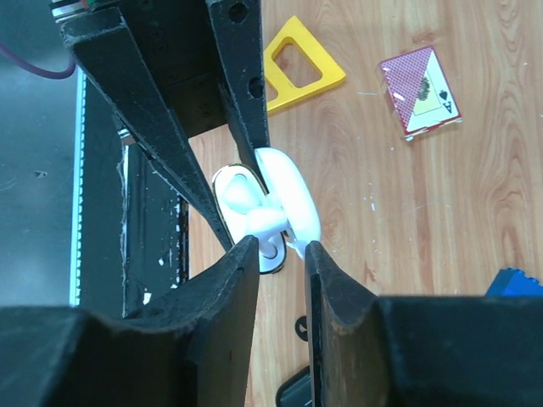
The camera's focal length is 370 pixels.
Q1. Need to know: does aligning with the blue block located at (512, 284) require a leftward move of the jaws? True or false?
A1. False.

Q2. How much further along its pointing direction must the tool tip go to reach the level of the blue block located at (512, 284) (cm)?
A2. Roughly 8.8 cm.

